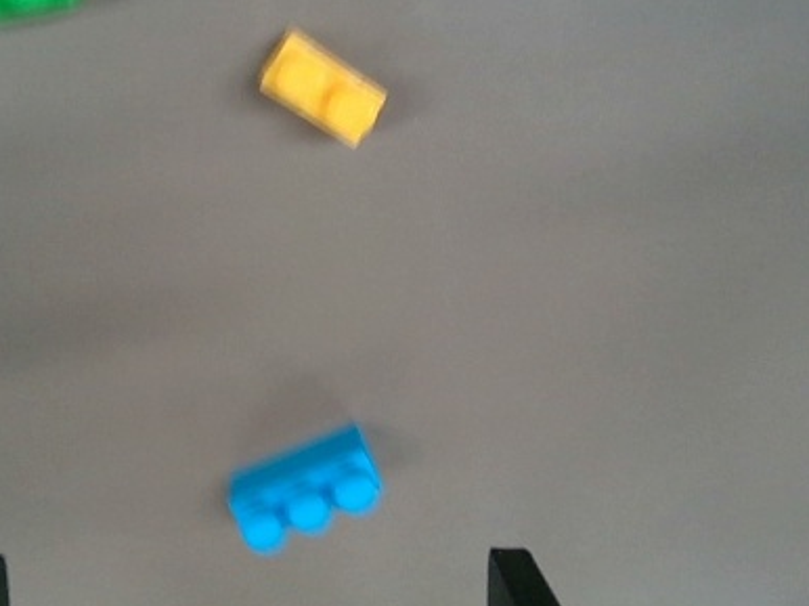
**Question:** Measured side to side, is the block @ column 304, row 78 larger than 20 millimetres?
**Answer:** Yep

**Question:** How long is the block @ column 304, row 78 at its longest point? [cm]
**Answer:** 6.5 centimetres

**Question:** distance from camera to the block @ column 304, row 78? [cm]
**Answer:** 42.8 centimetres

